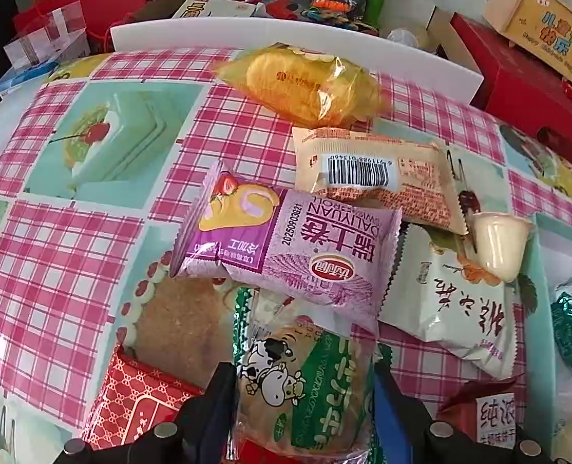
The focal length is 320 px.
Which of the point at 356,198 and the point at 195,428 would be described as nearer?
the point at 195,428

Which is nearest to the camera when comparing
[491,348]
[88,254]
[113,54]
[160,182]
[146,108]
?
[491,348]

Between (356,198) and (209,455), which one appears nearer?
(209,455)

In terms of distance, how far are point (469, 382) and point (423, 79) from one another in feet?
0.898

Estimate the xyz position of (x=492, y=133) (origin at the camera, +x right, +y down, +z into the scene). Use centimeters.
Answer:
(18.6, -10.1, 23.8)

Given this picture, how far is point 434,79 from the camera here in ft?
0.873

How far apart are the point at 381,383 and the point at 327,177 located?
10.4 cm

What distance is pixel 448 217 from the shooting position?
0.164 m

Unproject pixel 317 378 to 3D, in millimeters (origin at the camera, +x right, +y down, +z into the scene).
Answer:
(10, 49, 98)

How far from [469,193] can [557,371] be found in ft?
0.472

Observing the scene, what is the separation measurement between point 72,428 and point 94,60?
31.2cm

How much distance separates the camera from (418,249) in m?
0.163

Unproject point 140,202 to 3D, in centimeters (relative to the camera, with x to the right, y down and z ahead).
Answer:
(-8.8, -2.1, 17.8)

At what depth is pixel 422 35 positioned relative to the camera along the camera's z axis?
415 mm

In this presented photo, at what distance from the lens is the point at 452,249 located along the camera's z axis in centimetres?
16.8

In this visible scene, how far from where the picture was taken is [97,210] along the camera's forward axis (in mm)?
173

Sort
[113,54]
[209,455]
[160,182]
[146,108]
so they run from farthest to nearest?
1. [113,54]
2. [146,108]
3. [160,182]
4. [209,455]

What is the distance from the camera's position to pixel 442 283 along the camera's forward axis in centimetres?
14.9

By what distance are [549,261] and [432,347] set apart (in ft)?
0.450

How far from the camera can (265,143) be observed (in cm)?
20.4

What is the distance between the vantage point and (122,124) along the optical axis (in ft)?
0.667

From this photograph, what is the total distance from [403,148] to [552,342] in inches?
5.49

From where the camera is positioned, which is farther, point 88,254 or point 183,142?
point 183,142
